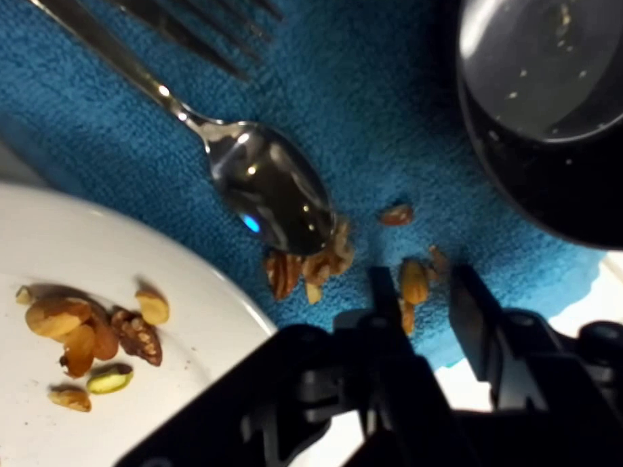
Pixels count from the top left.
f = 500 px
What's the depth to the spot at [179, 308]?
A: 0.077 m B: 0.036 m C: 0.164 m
C: 0.164 m

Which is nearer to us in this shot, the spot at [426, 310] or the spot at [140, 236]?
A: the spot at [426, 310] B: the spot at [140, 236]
B: the spot at [140, 236]

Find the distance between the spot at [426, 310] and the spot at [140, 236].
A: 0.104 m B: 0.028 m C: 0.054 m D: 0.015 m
A: 0.104 m

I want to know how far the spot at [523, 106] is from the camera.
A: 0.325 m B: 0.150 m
B: 0.150 m

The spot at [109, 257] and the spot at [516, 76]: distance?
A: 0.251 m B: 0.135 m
B: 0.135 m

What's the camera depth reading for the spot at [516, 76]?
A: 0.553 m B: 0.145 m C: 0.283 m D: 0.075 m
B: 0.145 m

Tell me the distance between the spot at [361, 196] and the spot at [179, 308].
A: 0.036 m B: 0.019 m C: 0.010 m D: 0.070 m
D: 0.070 m

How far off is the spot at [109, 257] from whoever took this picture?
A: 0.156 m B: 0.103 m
A: 0.156 m

